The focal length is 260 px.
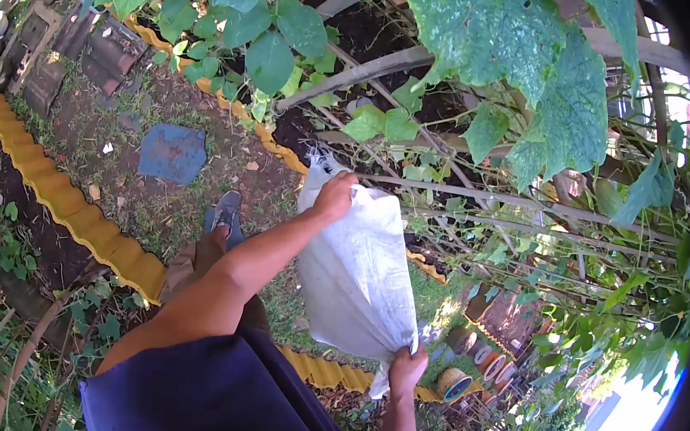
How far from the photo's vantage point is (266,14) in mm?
204

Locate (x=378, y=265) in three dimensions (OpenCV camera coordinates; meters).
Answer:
(0.072, 0.106, 0.549)

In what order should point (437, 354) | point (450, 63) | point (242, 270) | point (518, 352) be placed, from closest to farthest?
point (450, 63), point (242, 270), point (437, 354), point (518, 352)

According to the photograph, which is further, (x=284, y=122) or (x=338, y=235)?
(x=284, y=122)

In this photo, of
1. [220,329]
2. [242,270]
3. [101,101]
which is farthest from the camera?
[101,101]

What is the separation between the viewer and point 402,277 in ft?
1.720

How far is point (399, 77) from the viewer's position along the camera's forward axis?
47.6cm

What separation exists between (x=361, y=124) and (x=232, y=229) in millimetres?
912

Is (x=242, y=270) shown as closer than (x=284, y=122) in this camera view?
Yes

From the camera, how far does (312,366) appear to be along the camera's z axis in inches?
61.50

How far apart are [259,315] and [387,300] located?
1.413 feet

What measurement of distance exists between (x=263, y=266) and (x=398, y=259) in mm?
295

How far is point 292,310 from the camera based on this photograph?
150.2cm

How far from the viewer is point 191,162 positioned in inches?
42.07

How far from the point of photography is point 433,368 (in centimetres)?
234.2

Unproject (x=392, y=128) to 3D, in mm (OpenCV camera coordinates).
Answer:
(102, -182, 521)

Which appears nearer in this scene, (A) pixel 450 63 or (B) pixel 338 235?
(A) pixel 450 63

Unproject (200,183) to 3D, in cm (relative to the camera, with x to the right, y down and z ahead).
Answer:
(-70.1, -15.6, 112.2)

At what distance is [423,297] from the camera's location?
1.961m

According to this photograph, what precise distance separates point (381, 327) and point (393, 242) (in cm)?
19.5

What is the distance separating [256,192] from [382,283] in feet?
3.143

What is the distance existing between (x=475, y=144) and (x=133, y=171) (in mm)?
1378

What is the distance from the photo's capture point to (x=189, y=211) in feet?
3.738
